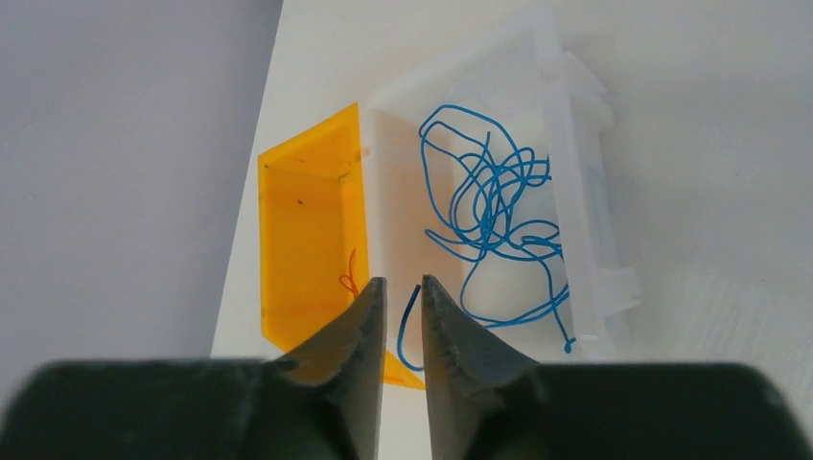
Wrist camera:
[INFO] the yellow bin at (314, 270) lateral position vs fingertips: left 74 mm
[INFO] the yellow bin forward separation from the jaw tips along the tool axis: 111 mm
